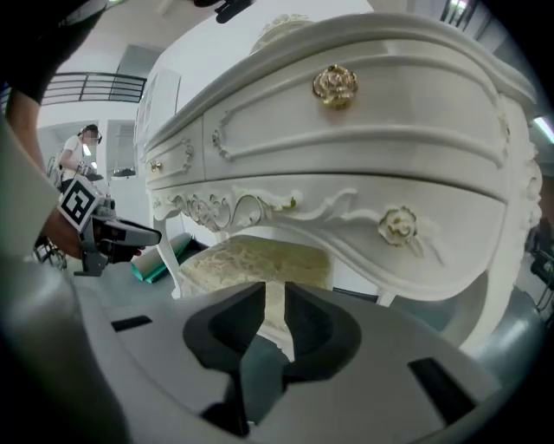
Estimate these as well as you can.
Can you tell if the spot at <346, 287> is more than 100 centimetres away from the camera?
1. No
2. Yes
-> 1
